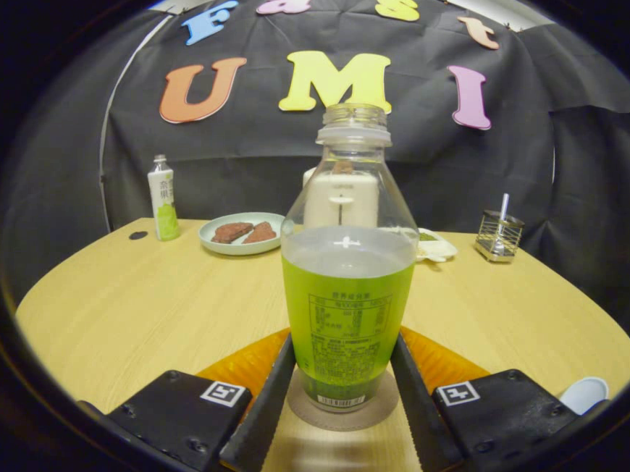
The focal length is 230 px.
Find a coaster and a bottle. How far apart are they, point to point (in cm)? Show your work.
Coaster: pixel (376, 407), depth ≈ 13.0 cm
Bottle: pixel (350, 235), depth ≈ 8.6 cm
Gap in the image plane ≈ 14.9 cm
Depth gap = 13.0 - 8.6 = 4.4 cm
Straight-line distance = √(gap in the image plane² + depth gap²) = √(14.9² + 4.4²) = 15.5 cm
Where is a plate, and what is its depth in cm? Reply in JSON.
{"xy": [238, 250], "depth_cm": 36.3}
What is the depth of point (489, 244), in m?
0.430
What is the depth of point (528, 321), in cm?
23.1
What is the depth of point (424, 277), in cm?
35.7
